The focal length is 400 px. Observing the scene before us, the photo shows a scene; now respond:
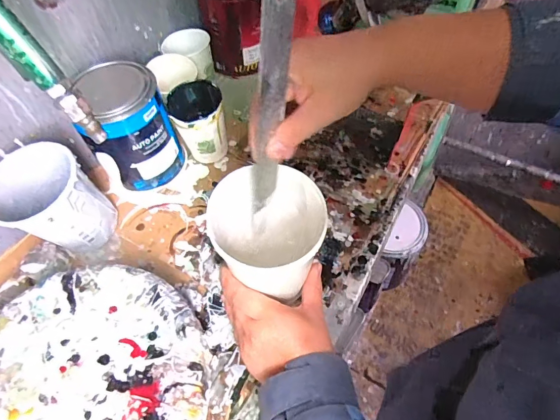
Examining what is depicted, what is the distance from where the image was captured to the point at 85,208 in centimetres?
44.3

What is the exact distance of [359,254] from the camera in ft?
1.544

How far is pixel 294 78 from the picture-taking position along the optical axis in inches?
11.53

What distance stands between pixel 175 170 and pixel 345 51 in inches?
12.72

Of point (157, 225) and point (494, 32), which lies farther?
point (157, 225)

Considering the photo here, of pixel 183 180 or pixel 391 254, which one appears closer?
pixel 183 180

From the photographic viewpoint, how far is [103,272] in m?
0.404

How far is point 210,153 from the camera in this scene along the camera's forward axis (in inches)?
21.47

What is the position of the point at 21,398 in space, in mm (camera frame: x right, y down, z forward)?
(-216, 158, 337)

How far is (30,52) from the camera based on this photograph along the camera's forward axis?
9.64 inches

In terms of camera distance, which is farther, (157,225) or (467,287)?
(467,287)

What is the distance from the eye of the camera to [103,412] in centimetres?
32.6

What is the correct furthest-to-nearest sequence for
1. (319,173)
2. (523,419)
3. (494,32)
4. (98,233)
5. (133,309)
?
(319,173) → (98,233) → (133,309) → (494,32) → (523,419)

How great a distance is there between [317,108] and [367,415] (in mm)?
1113

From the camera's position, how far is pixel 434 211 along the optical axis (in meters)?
1.498

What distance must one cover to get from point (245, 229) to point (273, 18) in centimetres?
22.6

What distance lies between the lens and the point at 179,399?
0.331 metres

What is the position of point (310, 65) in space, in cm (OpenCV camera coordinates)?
(2.3, -10.6, 29.0)

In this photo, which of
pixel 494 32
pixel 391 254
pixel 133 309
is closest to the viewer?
pixel 494 32

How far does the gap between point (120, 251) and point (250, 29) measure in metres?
0.377

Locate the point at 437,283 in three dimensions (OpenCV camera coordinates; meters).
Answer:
(0.554, 0.257, 1.368)

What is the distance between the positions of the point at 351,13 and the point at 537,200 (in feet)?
4.388

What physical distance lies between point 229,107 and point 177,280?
13.62 inches
